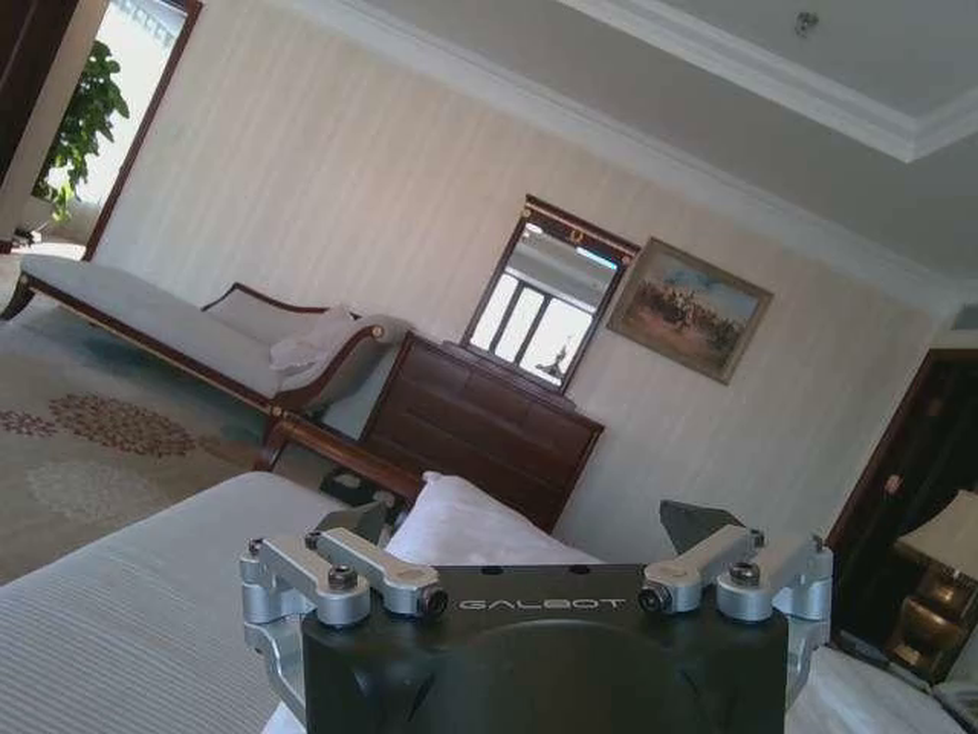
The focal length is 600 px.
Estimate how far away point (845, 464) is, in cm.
357.7
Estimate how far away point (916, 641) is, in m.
2.335
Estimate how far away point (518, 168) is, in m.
3.614
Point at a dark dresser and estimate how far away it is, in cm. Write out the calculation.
Pixel: (453, 413)
Edges: (385, 384), (576, 476)
Span in pixels = √((576 - 385)² + (476 - 384)²) = 212 px
Physical span ≈ 113.0 cm
Distance = focal length · physical span / span in pixels = 600 · 113.0 / 212 = 319.8 cm
